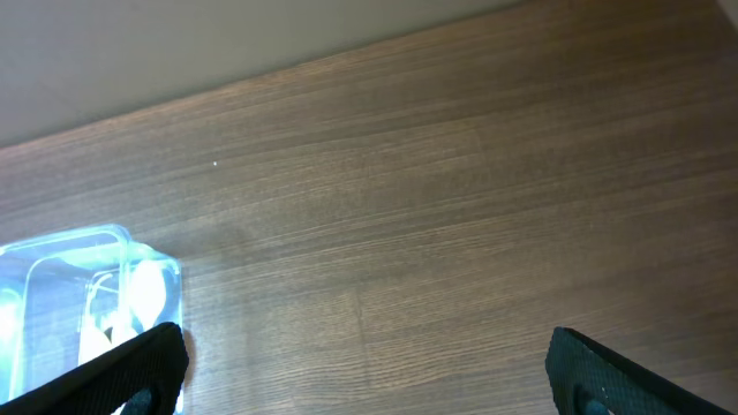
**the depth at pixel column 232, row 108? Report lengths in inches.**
About 18.1 inches.

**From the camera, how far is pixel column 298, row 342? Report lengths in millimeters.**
About 368 millimeters.

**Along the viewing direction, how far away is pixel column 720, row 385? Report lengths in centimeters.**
About 31.8 centimeters.

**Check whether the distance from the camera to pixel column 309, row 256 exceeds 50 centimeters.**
Nope.

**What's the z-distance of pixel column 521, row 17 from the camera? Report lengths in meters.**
About 0.455 meters.

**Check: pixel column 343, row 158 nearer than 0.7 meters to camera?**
Yep.

